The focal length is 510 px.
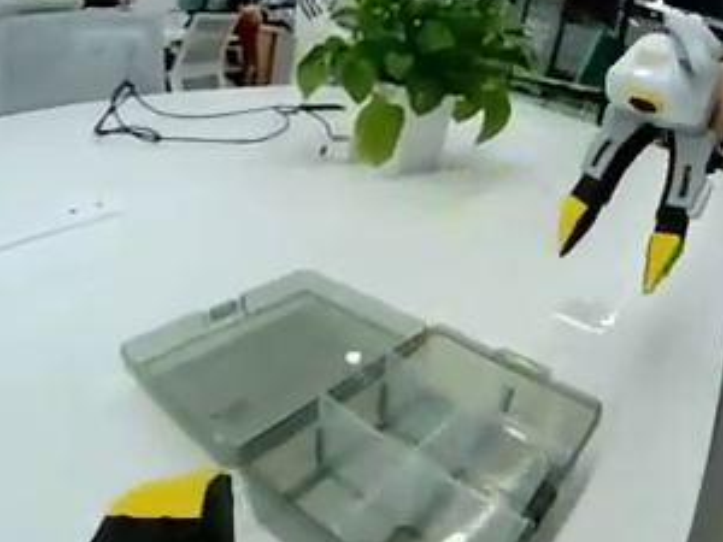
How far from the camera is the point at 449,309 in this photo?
0.418m

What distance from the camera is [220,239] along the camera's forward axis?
481mm

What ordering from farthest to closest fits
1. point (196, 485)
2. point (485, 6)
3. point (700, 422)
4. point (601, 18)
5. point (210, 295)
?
point (601, 18) > point (485, 6) > point (210, 295) > point (700, 422) > point (196, 485)

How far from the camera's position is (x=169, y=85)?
261.1 cm

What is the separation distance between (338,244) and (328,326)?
175 mm

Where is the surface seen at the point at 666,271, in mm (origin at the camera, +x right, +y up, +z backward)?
(218, -1, -319)

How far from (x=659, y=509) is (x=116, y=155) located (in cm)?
74.4

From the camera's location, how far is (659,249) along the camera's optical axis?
1.041ft

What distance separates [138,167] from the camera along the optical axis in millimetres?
631

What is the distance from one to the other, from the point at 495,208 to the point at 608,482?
1.514 ft

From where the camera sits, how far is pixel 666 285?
50.7 centimetres

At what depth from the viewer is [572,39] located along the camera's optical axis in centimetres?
463.5

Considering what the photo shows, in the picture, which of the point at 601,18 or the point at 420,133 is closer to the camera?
the point at 420,133

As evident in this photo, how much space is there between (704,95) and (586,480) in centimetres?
26.7

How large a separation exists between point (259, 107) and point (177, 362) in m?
0.875

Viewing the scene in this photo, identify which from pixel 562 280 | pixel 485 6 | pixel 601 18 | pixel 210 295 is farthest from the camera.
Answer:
pixel 601 18

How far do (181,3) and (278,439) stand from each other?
154.11 inches

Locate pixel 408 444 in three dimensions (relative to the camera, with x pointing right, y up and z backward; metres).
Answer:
(0.023, -0.099, -0.278)

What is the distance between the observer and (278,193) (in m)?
0.607

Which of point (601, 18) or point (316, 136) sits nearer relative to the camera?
point (316, 136)

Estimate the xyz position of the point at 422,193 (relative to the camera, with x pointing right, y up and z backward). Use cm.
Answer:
(8.1, 10.3, -67.3)

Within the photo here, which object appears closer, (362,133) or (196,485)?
(196,485)

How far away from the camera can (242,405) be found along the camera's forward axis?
25.7cm
